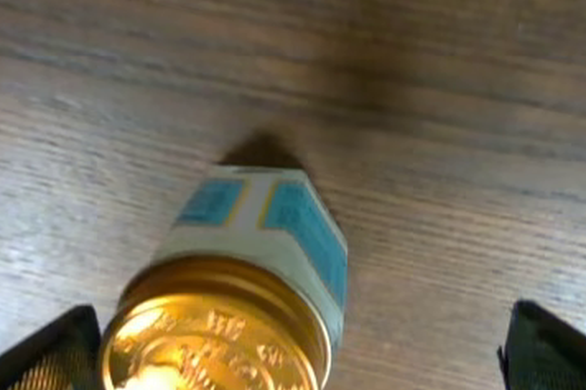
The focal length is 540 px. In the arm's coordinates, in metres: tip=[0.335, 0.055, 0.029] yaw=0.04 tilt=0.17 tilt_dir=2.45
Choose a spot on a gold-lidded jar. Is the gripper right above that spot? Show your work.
Gold-lidded jar: pixel (218, 352)
Spot straight below the gripper: (304, 332)
Offset right in the image ≈ -0.013 m
Offset up in the image ≈ 0.003 m
Image right, in the arm's axes = (cos(yaw), sin(yaw)) = (cos(0.04), sin(0.04)) = (0.999, 0.040)
Image up, in the arm's axes = (-sin(yaw), cos(yaw)) = (-0.040, 0.999)
Move = offset right * image right + offset up * image up = -0.013 * (0.999, 0.040) + 0.003 * (-0.040, 0.999) = (-0.013, 0.002) m
Target = tip + move = (0.335, 0.055) + (-0.013, 0.002) = (0.322, 0.057) m
Distance to move = sqrt((-0.013)^2 + 0.002^2) = 0.013 m
Lined up (within 0.02 m)? 0.013 < 0.02, so yes
